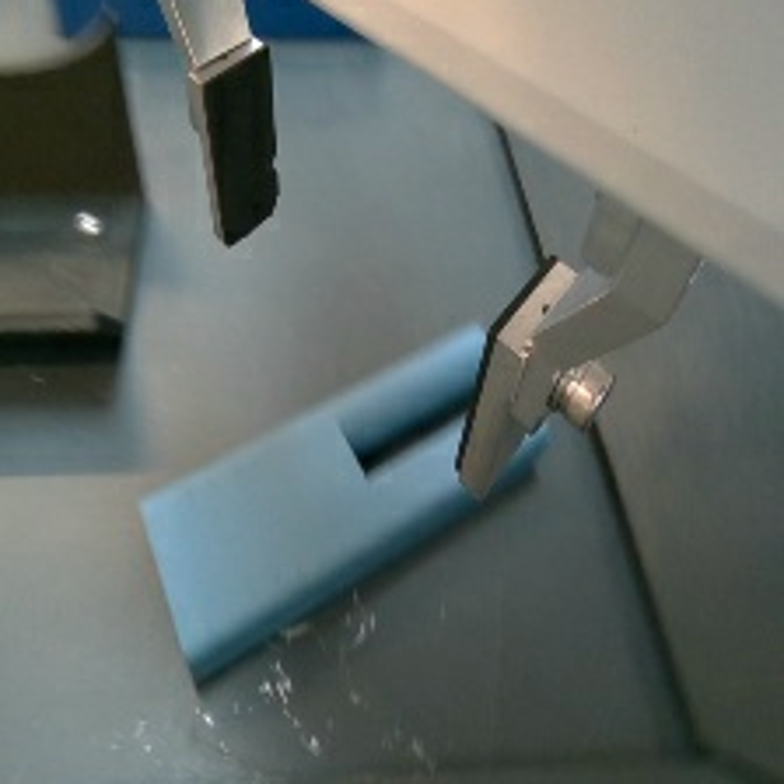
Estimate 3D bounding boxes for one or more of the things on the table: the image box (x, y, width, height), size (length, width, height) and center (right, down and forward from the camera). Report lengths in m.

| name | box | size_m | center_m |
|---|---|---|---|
| blue plastic block | [144, 329, 339, 350] | [0.143, 0.051, 0.020] | [-0.015, 0.031, 0.205] |

